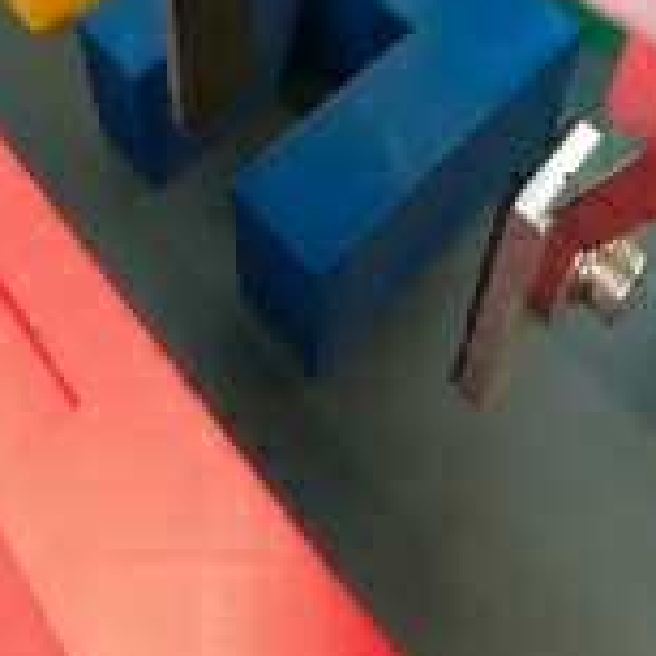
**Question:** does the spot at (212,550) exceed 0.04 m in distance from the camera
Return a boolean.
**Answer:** True

